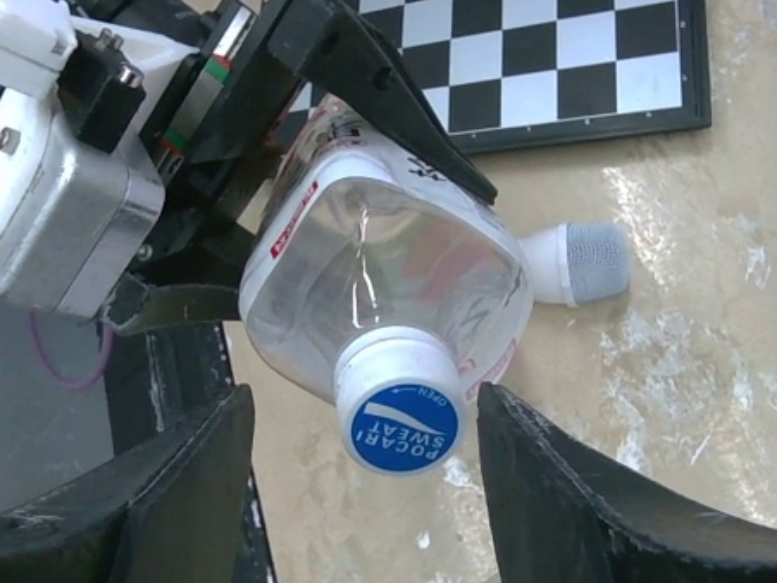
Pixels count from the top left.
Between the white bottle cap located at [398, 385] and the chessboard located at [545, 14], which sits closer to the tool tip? The white bottle cap.
